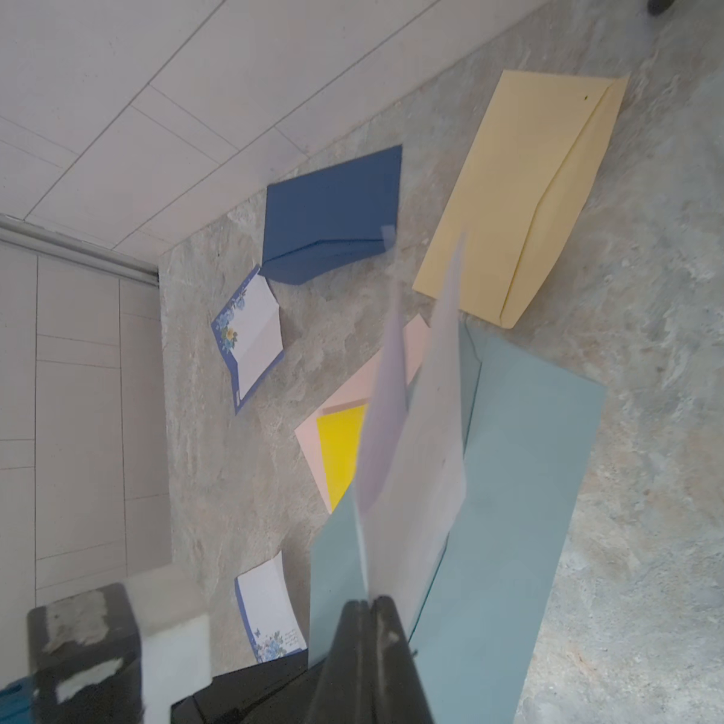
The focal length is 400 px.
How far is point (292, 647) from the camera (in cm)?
52.5
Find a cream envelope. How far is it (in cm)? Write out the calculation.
Position in the image: (522, 189)
Endpoints: (465, 160), (580, 209)
Apparent size = √((580 − 465)² + (209 − 160)²) = 125 px
Actual size ≈ 13.0 cm
Depth = focal length × actual size ÷ apparent size = 400 × 13.0 ÷ 125 = 41.6 cm
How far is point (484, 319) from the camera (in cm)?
41.5
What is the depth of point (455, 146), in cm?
44.4
